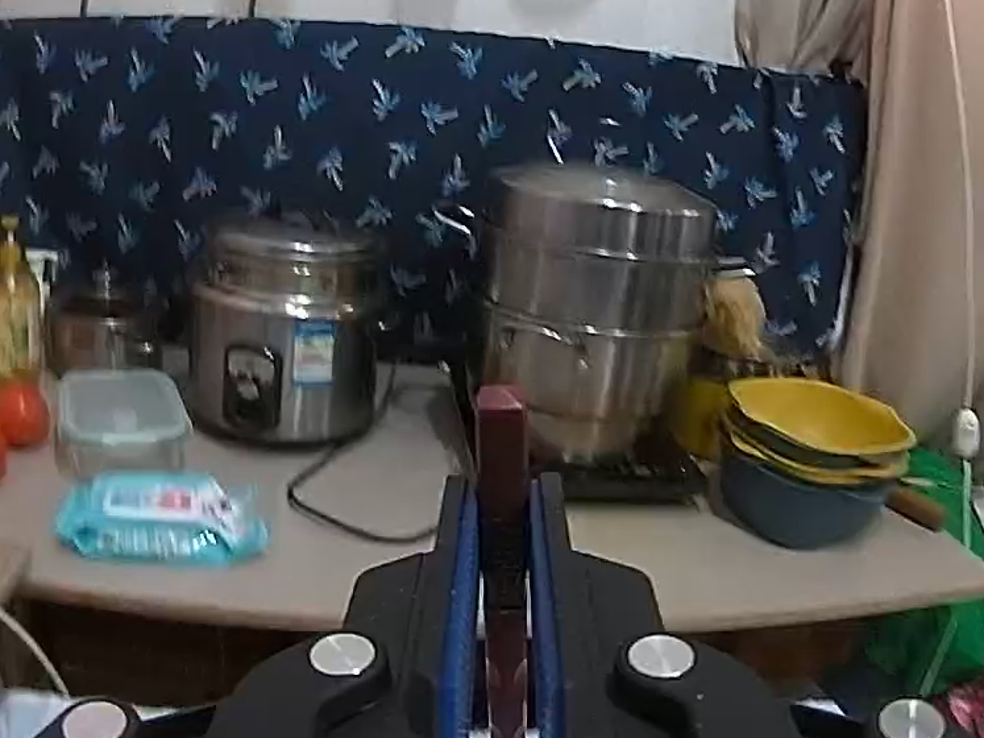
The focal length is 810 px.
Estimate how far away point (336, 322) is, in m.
0.923
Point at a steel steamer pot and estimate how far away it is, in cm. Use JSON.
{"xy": [600, 265], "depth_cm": 85.6}
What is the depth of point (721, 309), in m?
1.037
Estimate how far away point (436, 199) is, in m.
1.180
